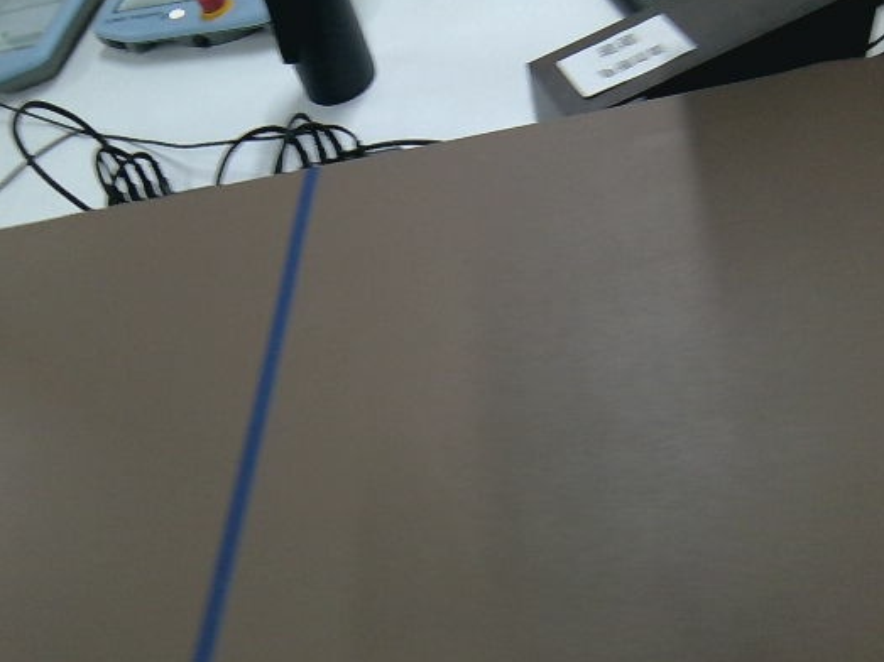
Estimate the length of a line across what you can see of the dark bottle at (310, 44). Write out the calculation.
True span: about 7.4 cm
Edges: (281, 54), (360, 28)
Span in pixels = sqrt((360 - 281)^2 + (54 - 28)^2) = 83 px
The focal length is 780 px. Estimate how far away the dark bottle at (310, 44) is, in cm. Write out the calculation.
Depth = focal length * true span / span in pixels = 780 * 7.4 / 83 = 69.5 cm
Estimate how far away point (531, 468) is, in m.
0.36
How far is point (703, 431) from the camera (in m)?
0.35
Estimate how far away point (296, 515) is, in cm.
38.4
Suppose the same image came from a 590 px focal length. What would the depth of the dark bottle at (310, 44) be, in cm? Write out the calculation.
Depth = focal length * true span / span in pixels = 590 * 7.4 / 83 = 52.6 cm
